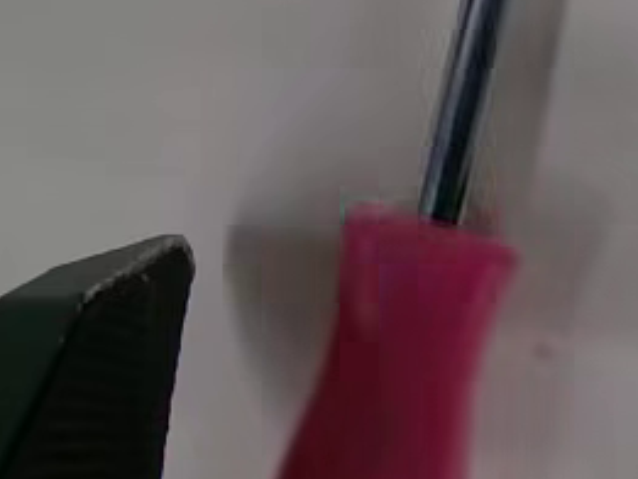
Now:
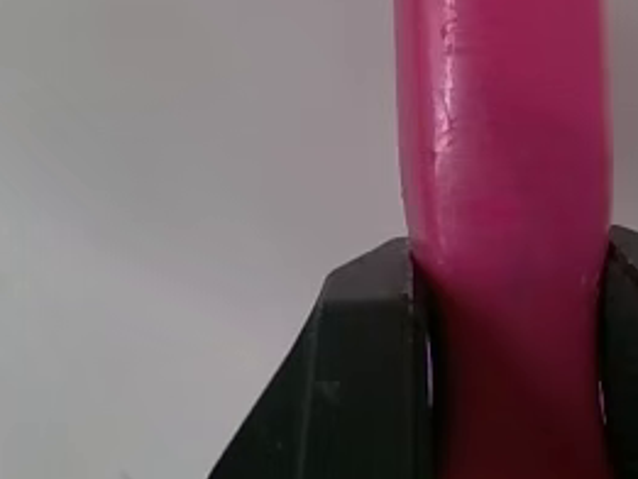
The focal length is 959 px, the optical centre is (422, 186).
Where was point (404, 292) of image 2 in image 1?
on the gripper
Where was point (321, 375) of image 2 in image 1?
on the gripper
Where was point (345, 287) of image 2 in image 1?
on the gripper
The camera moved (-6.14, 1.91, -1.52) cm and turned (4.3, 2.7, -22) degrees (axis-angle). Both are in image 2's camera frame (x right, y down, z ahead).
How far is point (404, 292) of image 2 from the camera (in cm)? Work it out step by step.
Same point in image 1: it moves with the camera, so can't triangulate
Depth by eye ≈ 8.0 cm
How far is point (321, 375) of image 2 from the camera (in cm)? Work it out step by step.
Same point in image 1: it moves with the camera, so can't triangulate
Depth by eye ≈ 7.0 cm
